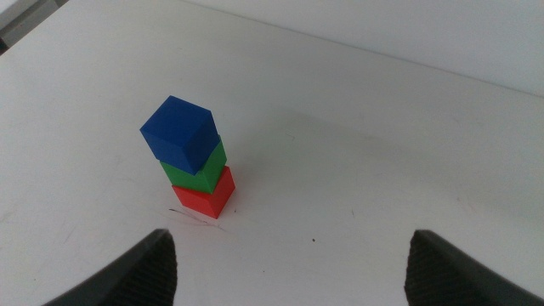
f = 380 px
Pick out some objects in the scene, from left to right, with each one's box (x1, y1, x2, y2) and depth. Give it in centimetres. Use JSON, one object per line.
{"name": "blue cube", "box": [140, 96, 220, 175], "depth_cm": 35.8}
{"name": "green cube", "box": [161, 141, 227, 194], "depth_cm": 41.0}
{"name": "red cube", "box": [173, 166, 235, 218], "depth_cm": 45.0}

